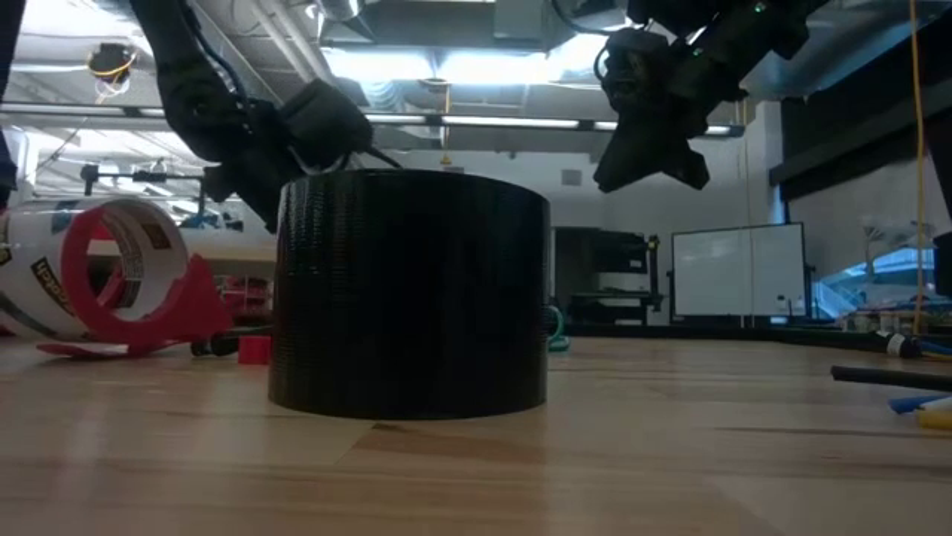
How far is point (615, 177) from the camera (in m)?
0.454
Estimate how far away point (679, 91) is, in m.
0.419
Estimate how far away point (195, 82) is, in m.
0.408
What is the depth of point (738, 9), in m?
0.420
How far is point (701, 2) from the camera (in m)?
0.426
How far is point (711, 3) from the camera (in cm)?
43.2
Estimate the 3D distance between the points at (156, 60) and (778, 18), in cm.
53.1
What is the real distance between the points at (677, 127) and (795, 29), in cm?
12.2
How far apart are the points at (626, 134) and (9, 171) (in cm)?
53.4
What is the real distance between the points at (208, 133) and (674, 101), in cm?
39.4
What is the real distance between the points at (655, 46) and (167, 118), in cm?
39.3
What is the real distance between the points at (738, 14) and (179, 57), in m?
0.483
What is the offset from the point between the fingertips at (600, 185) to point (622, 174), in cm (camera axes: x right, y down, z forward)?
2.1, -1.0, 0.0
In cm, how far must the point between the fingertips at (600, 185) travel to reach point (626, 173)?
2.7
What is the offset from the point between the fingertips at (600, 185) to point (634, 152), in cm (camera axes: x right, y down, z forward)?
2.3, -2.4, -2.8
